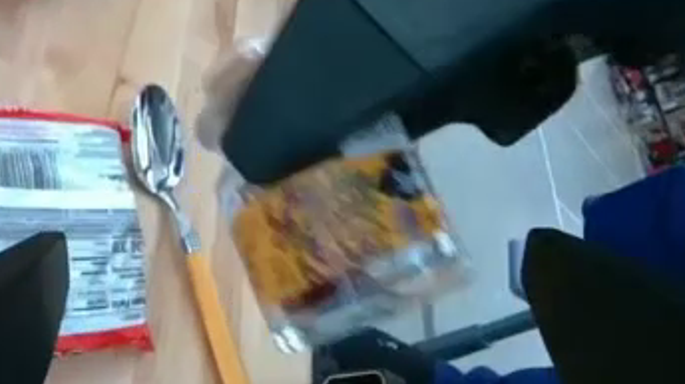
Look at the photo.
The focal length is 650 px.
what depth is point column 84, row 289 at
Give it in cm. Number only.
26.9

what depth is point column 367, row 261 at
Give it in cm. Number only.
11.4

what depth is point column 116, row 170 at
Give it in cm. Number only.
29.5

what depth is point column 664, row 289 at
Give it in cm. Number only.
8.9

what depth is point column 482, row 28 at
Give it in cm. Number only.
10.6

what depth is point column 154, row 219 at
Give it in cm. Number only.
35.1

Estimate the camera's range to point column 36, row 327. Give it in cm. Number only.
9.0

